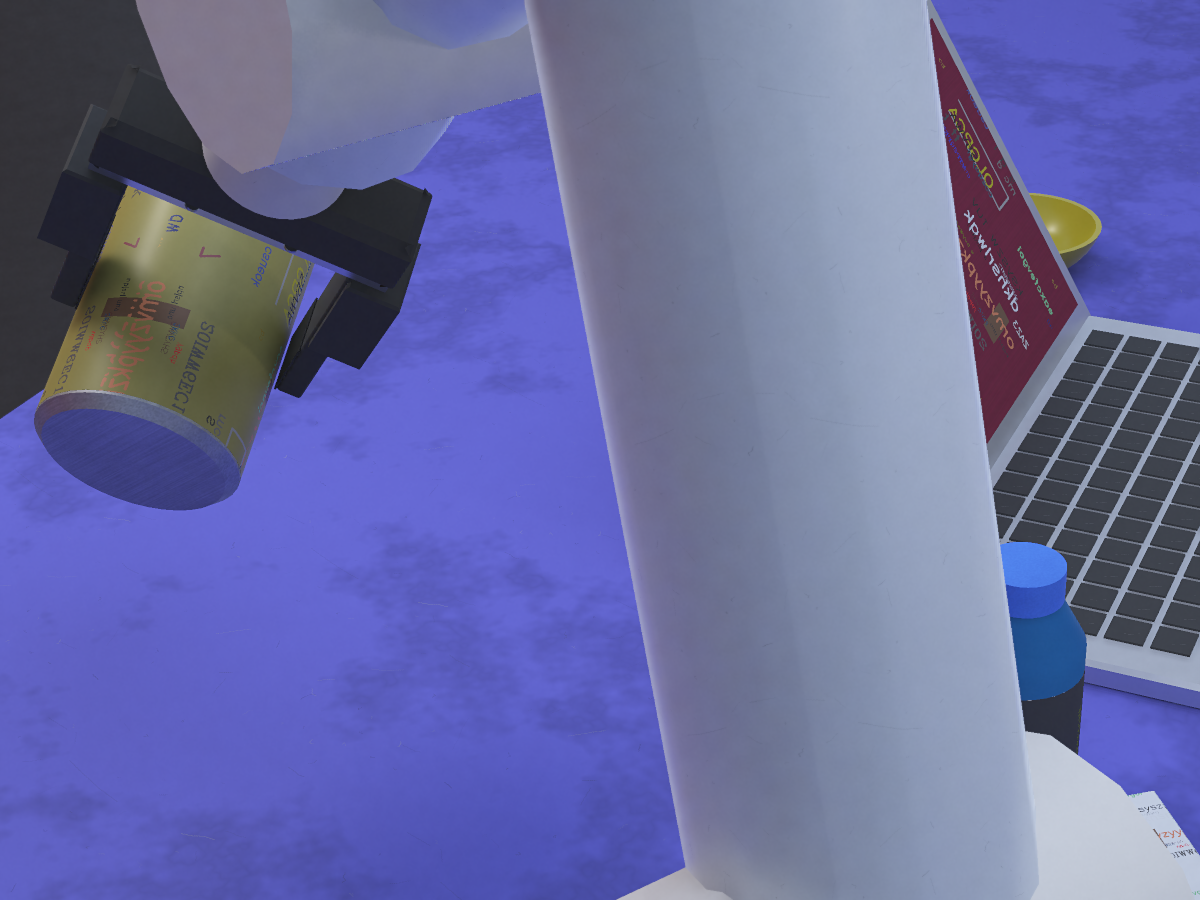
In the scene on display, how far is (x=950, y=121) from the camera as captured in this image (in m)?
1.126

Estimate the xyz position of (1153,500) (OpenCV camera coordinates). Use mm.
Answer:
(247, 23, 1031)

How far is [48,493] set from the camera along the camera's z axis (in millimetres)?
1096

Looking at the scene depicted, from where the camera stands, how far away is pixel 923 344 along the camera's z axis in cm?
46.7

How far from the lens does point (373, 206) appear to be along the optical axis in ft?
2.408

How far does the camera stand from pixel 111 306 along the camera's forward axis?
797 mm

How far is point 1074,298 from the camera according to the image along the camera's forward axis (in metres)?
1.180

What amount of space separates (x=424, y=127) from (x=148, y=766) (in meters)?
0.359

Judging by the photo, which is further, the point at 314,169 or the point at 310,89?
the point at 314,169

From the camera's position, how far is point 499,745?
914mm

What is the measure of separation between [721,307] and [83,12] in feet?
12.407

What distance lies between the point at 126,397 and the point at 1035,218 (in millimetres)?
558

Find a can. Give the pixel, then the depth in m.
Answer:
(170,357), 0.785 m

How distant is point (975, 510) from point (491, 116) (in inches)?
40.81

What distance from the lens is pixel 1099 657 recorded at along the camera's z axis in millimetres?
929

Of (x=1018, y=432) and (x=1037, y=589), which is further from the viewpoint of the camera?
(x=1018, y=432)

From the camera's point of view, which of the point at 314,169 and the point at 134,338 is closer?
the point at 314,169

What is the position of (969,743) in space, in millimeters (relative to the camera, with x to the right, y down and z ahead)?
(79, 62, 492)
